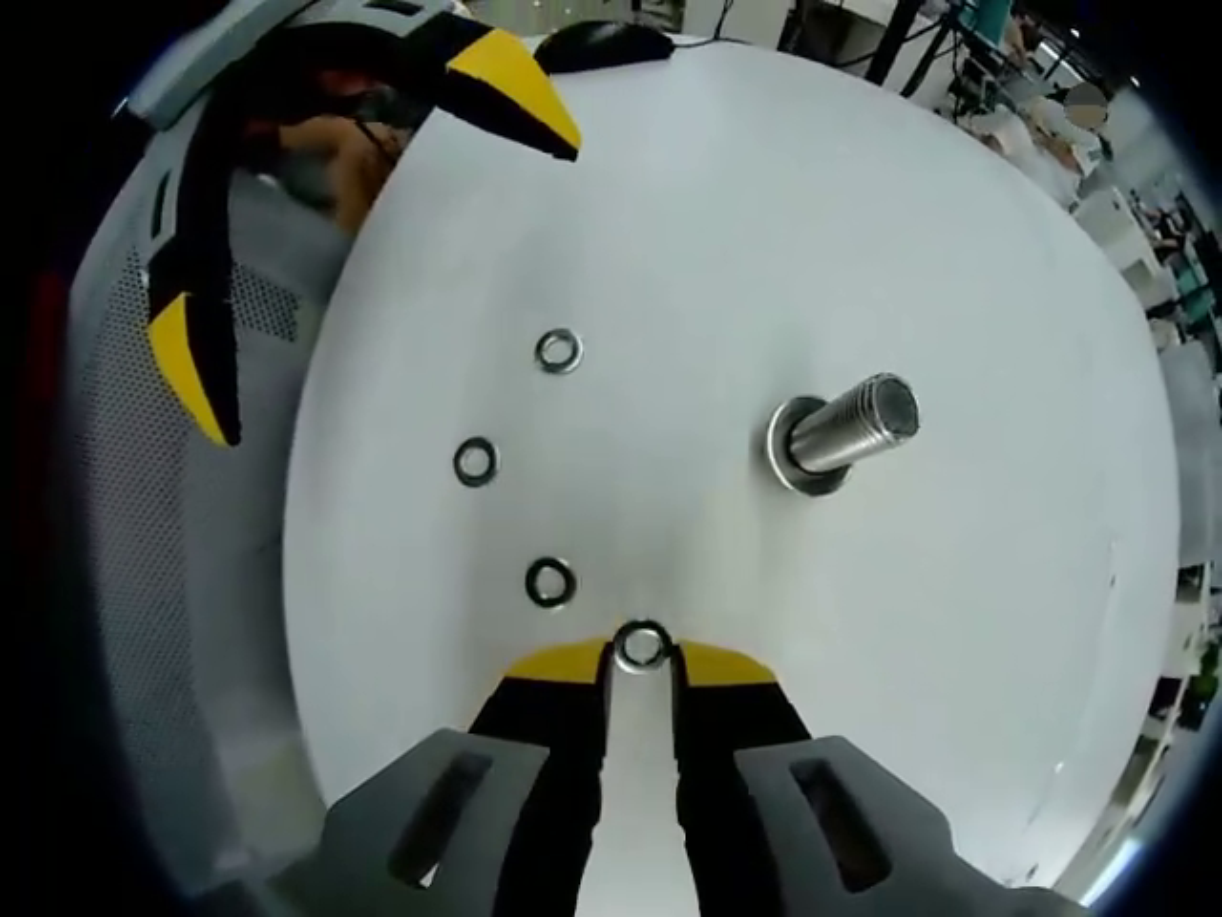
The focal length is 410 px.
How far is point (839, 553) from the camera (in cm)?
14.5
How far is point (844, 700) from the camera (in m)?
0.14
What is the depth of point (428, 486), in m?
0.15
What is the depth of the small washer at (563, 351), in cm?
17.1
